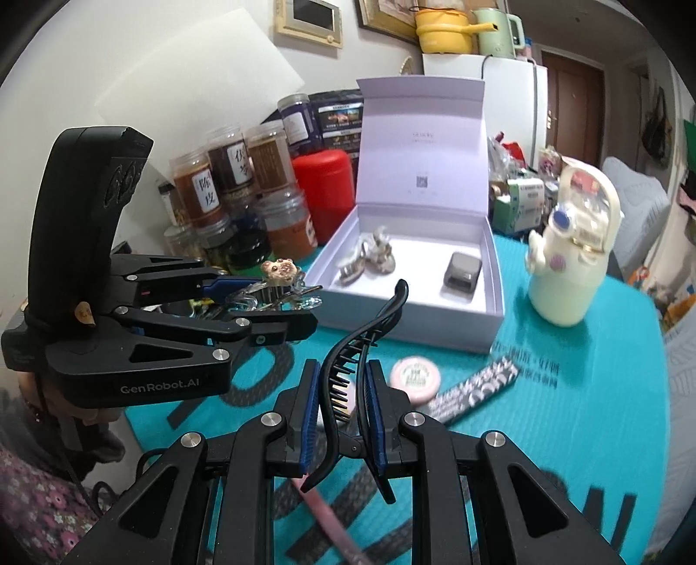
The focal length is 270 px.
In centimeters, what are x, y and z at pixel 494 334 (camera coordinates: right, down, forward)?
(15.4, 3.9, 23.9)

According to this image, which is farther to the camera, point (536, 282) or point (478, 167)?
point (478, 167)

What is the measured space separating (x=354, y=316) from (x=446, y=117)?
0.37 meters

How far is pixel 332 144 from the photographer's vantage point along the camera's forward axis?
445 millimetres

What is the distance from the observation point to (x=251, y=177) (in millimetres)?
364

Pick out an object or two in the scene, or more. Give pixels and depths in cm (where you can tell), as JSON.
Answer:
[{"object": "teal mat", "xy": [565, 412]}, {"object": "round pink compact", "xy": [415, 373], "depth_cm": 23.2}, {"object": "black tube box", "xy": [473, 389], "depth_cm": 21.1}, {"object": "pink strip", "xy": [330, 517], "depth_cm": 15.2}]

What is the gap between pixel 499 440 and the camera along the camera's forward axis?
59 millimetres

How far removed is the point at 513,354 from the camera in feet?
0.81

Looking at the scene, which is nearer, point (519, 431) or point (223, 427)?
point (519, 431)

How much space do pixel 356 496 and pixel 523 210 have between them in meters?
0.51

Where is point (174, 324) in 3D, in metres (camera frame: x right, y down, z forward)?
(-0.073, 0.012, 0.098)

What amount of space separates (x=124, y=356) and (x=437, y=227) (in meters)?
0.43

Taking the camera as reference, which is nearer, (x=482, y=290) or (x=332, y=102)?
(x=482, y=290)

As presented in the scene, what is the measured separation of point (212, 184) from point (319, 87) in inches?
17.67

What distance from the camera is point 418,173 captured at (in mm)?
392

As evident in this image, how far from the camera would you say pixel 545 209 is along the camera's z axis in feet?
1.41

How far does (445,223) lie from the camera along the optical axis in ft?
1.31

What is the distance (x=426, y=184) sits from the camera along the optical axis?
0.39 m
